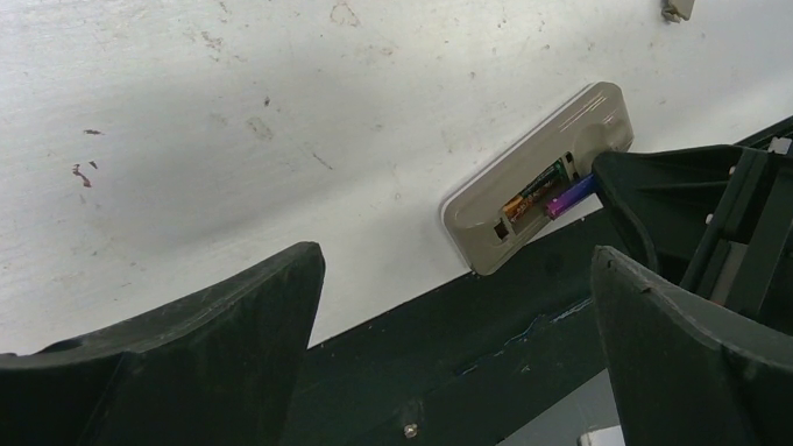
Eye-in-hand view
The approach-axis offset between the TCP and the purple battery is ten centimetres.
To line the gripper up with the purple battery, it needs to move six centimetres to the right.
